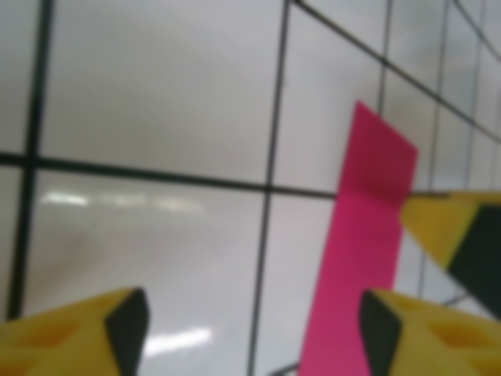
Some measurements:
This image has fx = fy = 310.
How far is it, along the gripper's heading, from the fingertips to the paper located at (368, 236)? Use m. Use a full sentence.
In the pointing direction, the distance still to close between the jaws and the paper located at (368, 236) is 0.113 m.

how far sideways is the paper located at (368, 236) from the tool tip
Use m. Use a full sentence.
The horizontal offset in the image from the tool tip to the paper located at (368, 236) is 0.082 m right.

